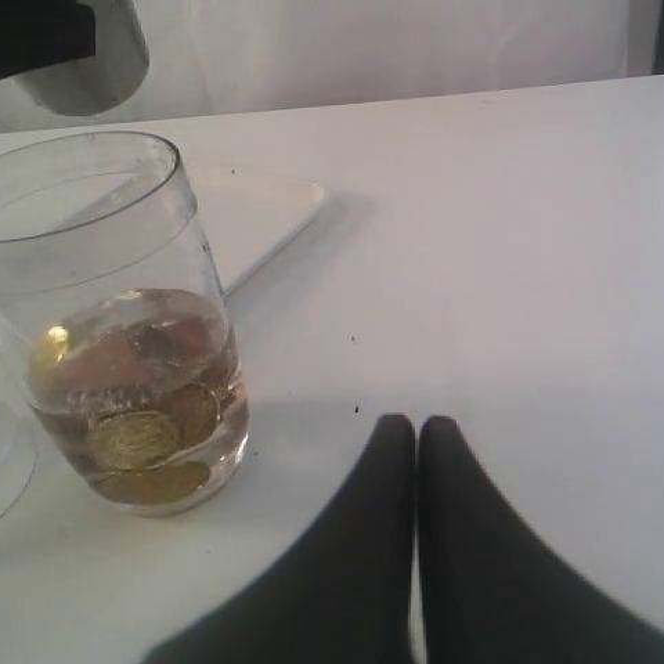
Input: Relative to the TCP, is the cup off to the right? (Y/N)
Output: N
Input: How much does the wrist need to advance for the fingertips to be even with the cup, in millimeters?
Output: 110 mm
